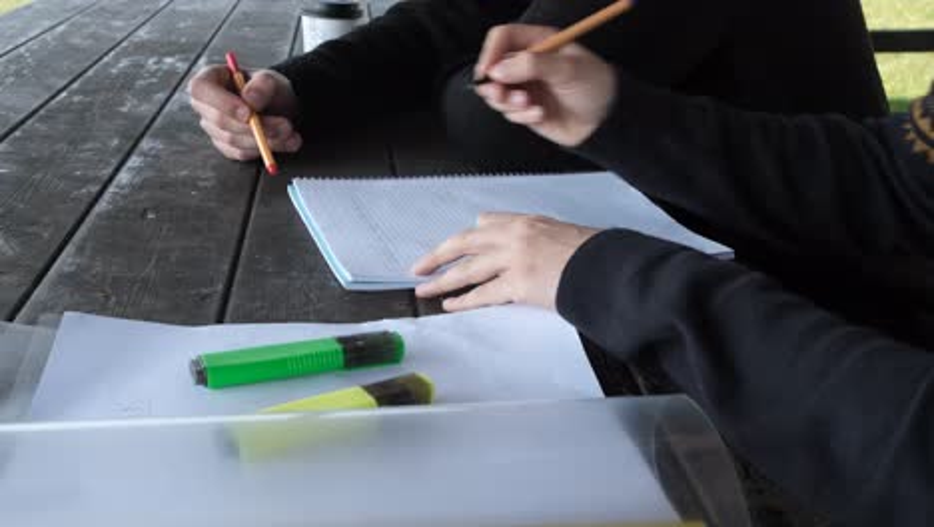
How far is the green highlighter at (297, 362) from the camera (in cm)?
55.9
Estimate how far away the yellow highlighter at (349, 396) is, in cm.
51.0
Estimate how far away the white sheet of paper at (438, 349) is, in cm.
57.9
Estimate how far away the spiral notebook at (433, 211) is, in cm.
85.4
